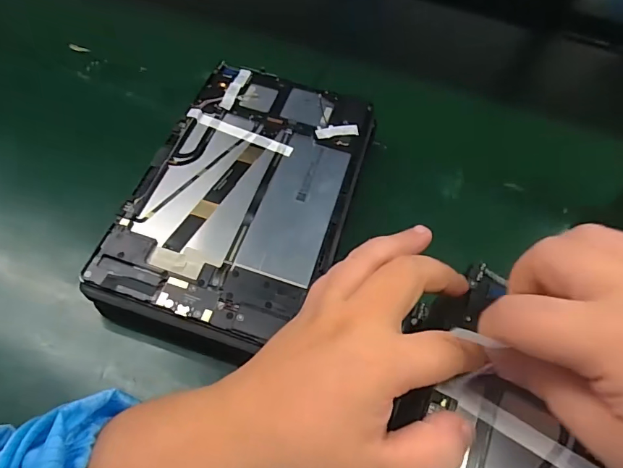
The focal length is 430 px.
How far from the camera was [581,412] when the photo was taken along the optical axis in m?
0.167

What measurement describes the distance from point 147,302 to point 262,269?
75 mm

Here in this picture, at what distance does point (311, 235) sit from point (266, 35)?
0.332 meters

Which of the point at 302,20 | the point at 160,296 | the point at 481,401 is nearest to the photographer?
the point at 481,401

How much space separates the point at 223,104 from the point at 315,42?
220 millimetres

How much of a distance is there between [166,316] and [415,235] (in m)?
0.154

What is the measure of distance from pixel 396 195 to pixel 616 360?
24.1 centimetres

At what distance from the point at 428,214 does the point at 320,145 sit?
106 mm

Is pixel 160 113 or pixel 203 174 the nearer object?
pixel 203 174

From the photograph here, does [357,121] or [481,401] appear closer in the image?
[481,401]

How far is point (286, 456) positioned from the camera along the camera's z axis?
0.573 ft

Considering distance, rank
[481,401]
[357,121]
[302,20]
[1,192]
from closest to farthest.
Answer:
1. [481,401]
2. [357,121]
3. [1,192]
4. [302,20]

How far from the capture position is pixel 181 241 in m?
0.292

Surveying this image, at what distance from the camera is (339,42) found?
0.528 metres

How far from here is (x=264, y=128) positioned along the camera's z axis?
359 mm

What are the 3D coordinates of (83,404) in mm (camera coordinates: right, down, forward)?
(-103, 77, 188)

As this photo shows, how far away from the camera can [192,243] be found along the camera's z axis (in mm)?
292

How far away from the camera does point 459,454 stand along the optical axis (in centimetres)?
18.2

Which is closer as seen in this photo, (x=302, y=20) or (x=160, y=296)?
(x=160, y=296)

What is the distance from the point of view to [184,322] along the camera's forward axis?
10.21 inches

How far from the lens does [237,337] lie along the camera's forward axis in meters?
0.261

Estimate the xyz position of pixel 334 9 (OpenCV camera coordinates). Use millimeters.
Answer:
(28, -287, 562)

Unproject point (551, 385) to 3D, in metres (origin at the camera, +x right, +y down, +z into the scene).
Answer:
(0.093, 0.059, 0.179)
